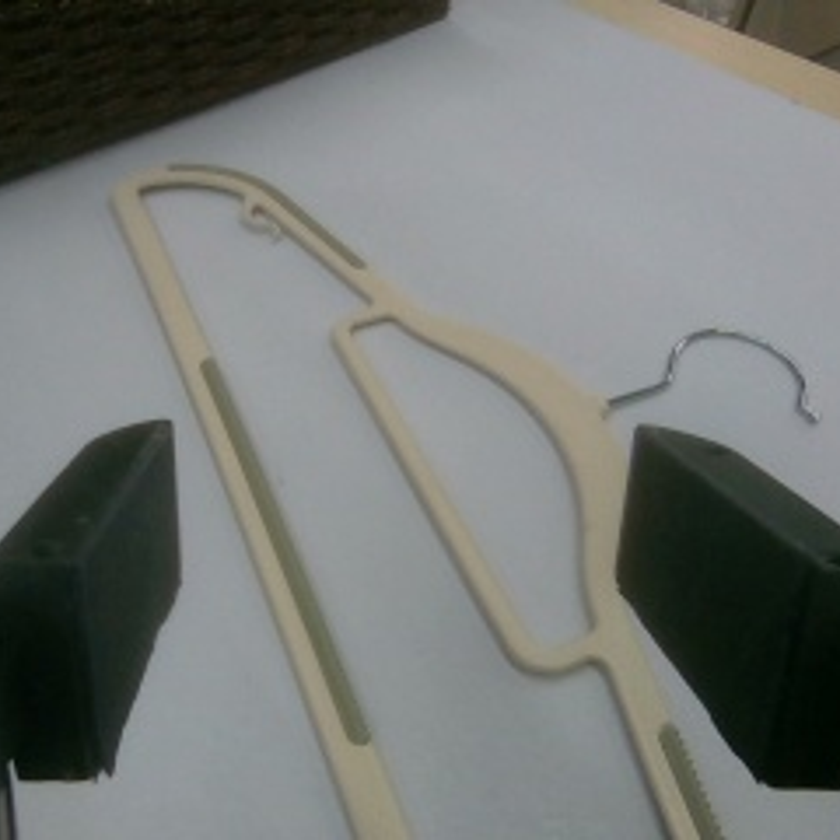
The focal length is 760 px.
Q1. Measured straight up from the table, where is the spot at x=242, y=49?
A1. Roughly 2.5 centimeters.

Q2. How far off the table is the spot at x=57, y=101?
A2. Roughly 3.2 centimeters.

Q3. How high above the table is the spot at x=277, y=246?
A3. Roughly 0.0 centimeters.

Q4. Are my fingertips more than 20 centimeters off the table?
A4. No.

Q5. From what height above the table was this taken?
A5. Roughly 20.5 centimeters.

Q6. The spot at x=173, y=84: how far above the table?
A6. Roughly 2.1 centimeters.

